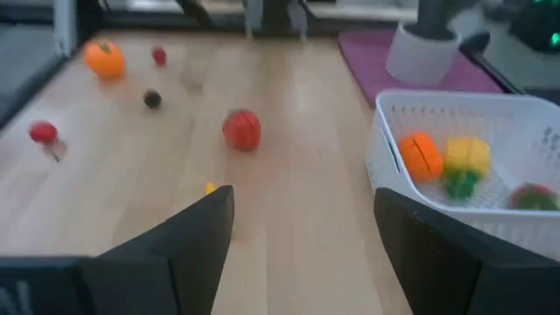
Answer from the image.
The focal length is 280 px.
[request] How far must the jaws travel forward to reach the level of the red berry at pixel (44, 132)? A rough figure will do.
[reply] Close to 9 in.
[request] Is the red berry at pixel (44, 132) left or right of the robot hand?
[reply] I'm going with left.
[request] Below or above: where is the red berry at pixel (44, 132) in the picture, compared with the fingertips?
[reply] In the picture, the red berry at pixel (44, 132) is above the fingertips.
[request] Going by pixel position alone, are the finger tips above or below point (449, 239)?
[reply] In the camera image, the finger tips are above point (449, 239).
